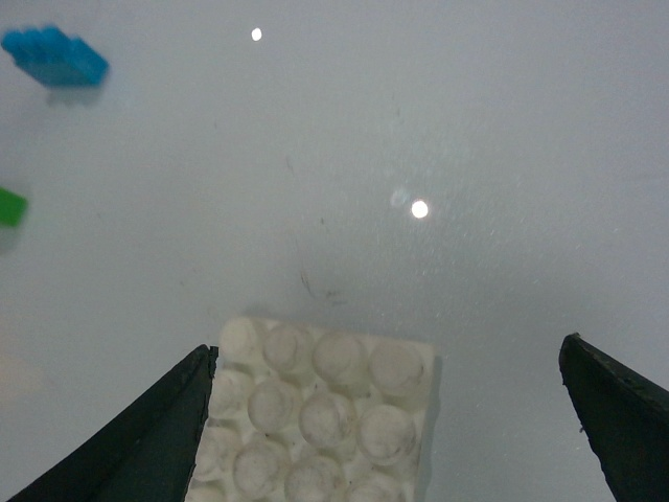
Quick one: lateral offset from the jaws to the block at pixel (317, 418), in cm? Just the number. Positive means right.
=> -1.7
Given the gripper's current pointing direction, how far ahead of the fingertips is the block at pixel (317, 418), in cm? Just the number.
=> 5.9
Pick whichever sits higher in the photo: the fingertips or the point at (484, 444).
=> the fingertips
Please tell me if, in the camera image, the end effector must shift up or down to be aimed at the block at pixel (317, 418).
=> down
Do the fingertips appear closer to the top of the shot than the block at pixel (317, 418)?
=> yes
